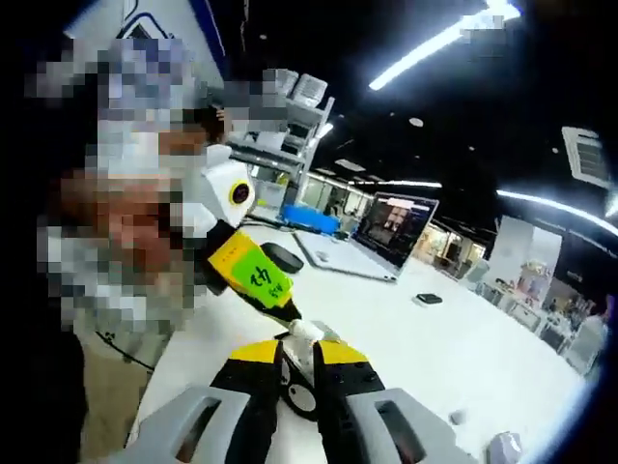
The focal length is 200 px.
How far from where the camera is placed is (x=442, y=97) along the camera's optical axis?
151.6cm

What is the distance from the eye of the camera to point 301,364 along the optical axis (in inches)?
4.23

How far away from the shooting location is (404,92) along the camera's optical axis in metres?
1.85

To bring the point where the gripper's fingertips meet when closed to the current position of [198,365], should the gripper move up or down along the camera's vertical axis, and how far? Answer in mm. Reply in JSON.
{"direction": "down", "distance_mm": 39}

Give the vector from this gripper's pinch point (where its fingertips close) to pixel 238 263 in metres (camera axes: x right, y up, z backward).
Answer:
(-0.045, 0.045, 0.021)

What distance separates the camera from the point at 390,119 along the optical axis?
2641mm

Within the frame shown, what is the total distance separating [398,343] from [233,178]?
28.6 cm

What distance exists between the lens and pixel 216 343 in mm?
155

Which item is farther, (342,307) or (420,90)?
(420,90)

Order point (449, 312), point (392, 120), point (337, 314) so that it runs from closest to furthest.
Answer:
point (337, 314)
point (449, 312)
point (392, 120)

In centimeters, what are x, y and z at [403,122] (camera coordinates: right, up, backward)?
(163.1, 196.3, -253.3)

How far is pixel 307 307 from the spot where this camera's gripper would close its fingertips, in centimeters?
14.6

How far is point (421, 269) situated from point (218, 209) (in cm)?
101.4

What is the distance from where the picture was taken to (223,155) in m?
0.18

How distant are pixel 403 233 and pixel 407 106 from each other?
2760 mm

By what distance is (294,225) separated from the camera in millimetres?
867

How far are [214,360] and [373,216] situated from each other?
0.72m

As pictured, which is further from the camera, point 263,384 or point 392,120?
point 392,120

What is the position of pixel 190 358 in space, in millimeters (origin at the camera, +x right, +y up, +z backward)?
(-88, -90, -126)

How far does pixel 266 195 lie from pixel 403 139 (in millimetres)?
2843

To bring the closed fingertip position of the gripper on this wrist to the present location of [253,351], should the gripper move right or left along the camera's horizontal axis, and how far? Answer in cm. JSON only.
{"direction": "left", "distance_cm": 3.4}

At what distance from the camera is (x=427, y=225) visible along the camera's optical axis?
1.550ft

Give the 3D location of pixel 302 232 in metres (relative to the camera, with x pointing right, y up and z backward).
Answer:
(0.005, 0.045, -0.755)

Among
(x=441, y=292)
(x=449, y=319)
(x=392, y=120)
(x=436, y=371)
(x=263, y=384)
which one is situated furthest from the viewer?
(x=392, y=120)

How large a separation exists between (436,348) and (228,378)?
308 mm

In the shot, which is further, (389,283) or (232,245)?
(389,283)

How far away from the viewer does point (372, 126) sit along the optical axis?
311.5cm
